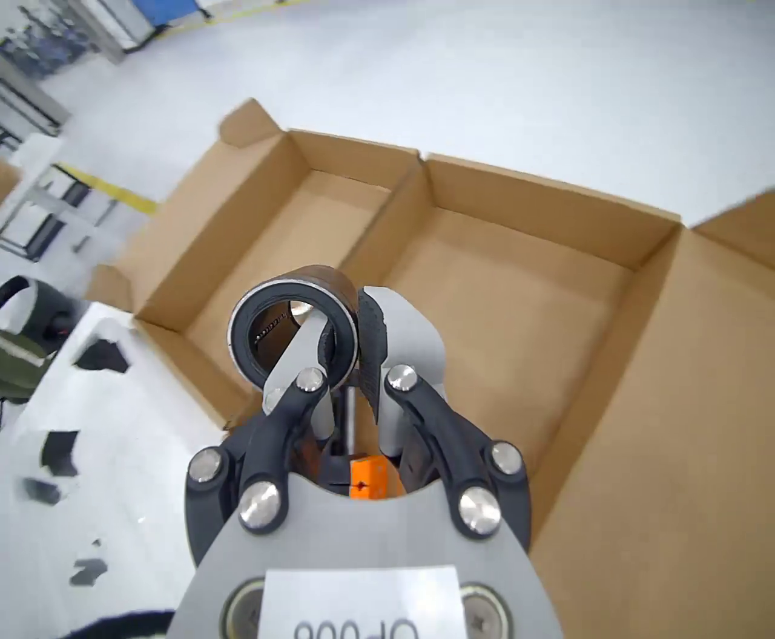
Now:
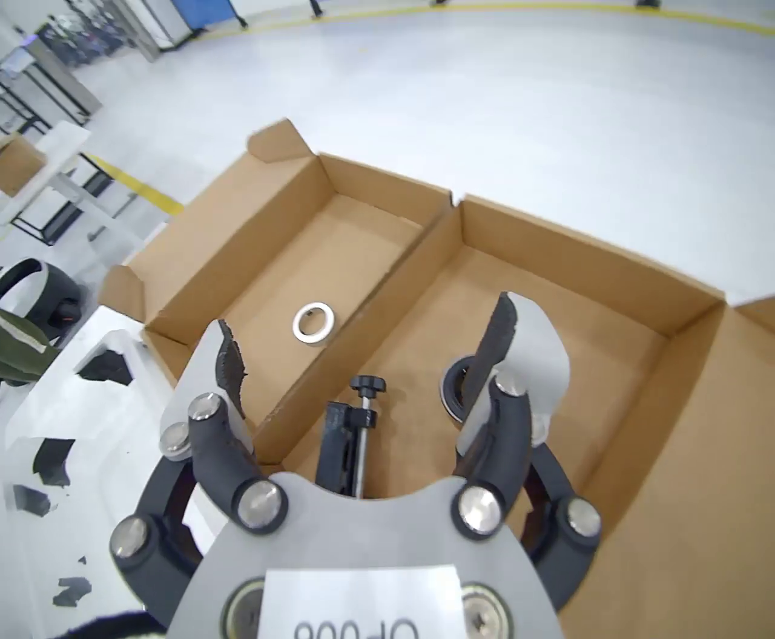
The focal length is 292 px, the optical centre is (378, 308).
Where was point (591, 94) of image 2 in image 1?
[564, 55]
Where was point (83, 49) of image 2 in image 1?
[46, 60]
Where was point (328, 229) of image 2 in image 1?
[304, 206]
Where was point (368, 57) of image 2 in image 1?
[337, 37]
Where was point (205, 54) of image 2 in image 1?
[170, 50]
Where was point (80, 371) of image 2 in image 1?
[76, 362]
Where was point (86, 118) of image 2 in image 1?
[57, 129]
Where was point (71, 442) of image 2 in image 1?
[75, 433]
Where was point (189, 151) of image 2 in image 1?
[164, 151]
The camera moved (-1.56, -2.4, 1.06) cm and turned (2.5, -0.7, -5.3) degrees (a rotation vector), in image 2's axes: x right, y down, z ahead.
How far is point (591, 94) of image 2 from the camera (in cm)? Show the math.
Same point in image 1: (564, 55)
Lens distortion: too large to triangulate
Depth by eye ≈ 106.5 cm
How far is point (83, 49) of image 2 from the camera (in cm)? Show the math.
Same point in image 1: (46, 60)
Lens distortion: too large to triangulate
Depth by eye ≈ 408.7 cm
